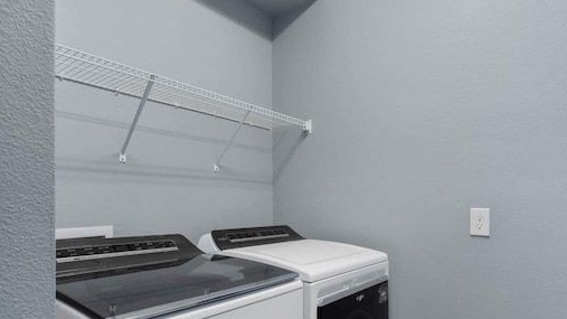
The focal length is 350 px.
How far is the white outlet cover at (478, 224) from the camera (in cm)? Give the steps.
Opposite edges: (479, 207), (479, 237)
Physical size ≈ 13.1 cm
Size in pixels = 237 - 207 = 30 px
Distance from the camera = focal length · physical size / size in pixels = 350 · 13.1 / 30 = 152.8 cm
